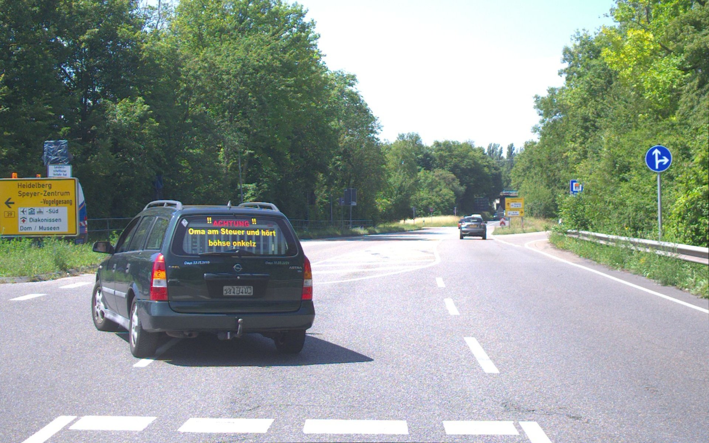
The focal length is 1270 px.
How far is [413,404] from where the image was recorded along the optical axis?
31.1 feet

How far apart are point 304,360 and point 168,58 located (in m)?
51.2

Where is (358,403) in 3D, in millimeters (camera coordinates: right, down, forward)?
(48, 1378, 9406)

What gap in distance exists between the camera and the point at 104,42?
6254 centimetres

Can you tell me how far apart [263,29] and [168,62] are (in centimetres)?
1357

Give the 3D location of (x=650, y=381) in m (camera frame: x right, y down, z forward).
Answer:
(2.54, 1.39, 10.79)

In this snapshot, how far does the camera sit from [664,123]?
41711 millimetres

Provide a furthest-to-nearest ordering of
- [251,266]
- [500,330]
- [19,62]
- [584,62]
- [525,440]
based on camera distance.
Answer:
[584,62] → [19,62] → [500,330] → [251,266] → [525,440]

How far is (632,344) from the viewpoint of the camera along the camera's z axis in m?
13.6

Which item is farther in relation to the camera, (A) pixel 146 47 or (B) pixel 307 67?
(B) pixel 307 67

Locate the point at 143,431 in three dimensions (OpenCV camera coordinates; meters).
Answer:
(-1.38, 1.40, 8.34)

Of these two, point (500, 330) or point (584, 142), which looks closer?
point (500, 330)

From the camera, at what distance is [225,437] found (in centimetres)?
816

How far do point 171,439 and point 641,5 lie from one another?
35702 mm

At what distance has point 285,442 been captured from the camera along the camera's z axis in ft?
26.3

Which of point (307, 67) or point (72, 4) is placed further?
point (307, 67)

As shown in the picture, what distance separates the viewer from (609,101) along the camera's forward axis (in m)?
58.6

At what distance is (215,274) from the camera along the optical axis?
1126 cm

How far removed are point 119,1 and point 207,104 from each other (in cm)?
984

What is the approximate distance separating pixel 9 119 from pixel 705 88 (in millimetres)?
28800

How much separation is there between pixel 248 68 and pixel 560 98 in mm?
17200

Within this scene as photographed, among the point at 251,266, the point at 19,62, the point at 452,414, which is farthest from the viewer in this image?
the point at 19,62

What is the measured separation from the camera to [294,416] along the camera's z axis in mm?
9091
